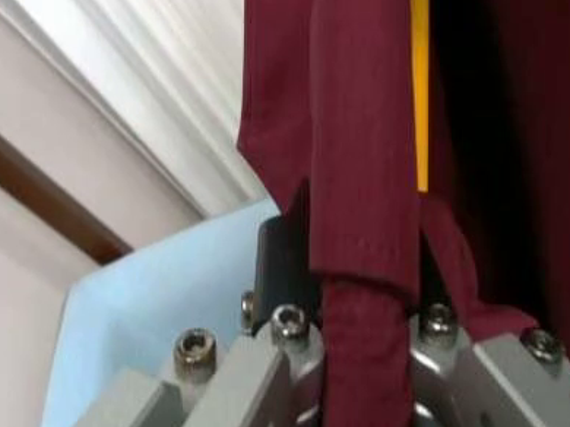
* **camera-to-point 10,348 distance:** 0.671 metres
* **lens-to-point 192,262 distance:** 0.713 metres
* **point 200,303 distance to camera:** 0.721 metres
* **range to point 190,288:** 0.715 metres
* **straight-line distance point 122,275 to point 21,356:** 0.162 metres
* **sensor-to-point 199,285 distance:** 0.716 metres
